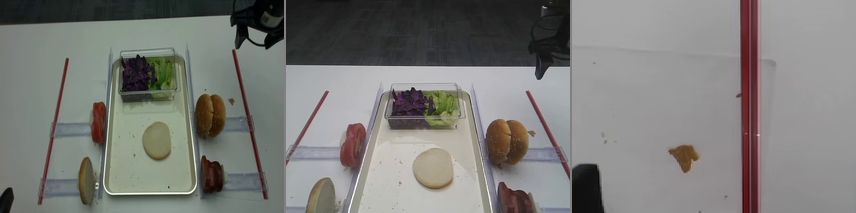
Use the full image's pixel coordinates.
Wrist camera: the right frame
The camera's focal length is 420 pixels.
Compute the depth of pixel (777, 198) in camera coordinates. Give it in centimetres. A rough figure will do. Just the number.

28

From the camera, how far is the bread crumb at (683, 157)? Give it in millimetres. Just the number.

272

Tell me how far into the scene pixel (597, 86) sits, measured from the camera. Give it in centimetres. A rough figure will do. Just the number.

26

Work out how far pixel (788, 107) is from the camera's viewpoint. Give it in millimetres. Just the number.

263

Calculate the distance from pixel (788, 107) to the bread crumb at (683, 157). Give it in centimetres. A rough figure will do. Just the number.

7

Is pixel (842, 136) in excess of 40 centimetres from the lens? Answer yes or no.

No.

